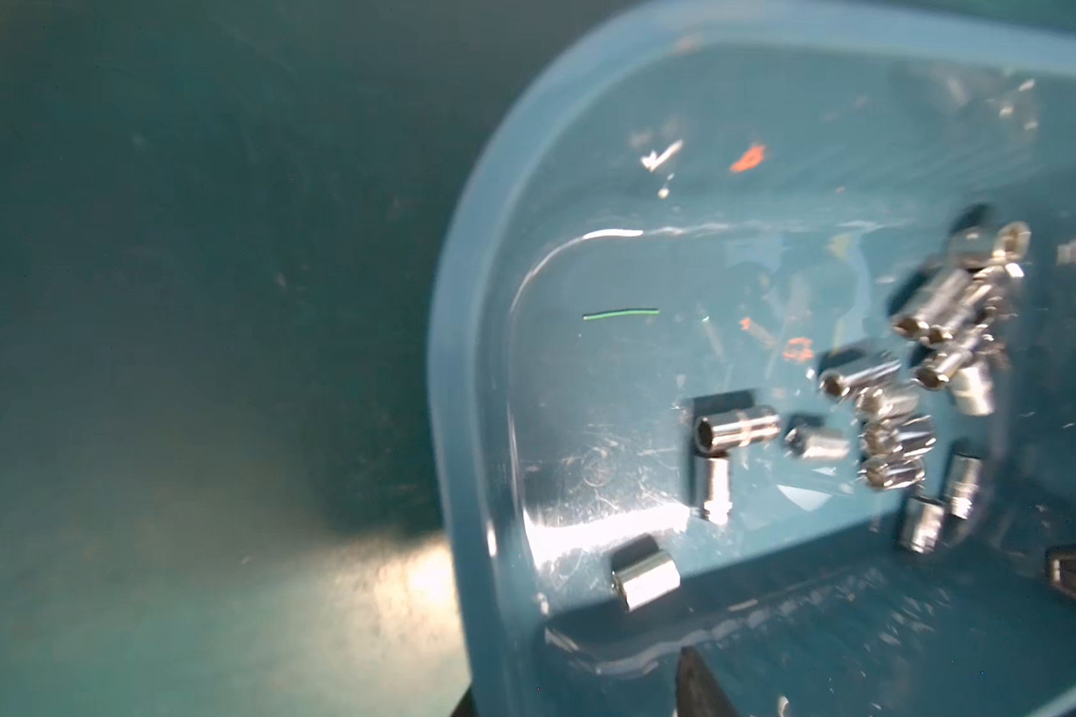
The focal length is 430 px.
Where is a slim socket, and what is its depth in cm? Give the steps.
Location: (964, 464)
Endpoints: (956, 517), (968, 456)
Size in pixels = √((968 - 956)² + (517 - 456)²) = 62 px
Real size ≈ 2.6 cm
Depth = focal length · real size / size in pixels = 430 · 2.6 / 62 = 18.0 cm
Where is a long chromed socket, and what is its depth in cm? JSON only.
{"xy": [726, 430], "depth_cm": 14.1}
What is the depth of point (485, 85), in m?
0.11
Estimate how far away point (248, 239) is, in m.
0.10
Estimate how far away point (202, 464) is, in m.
0.10
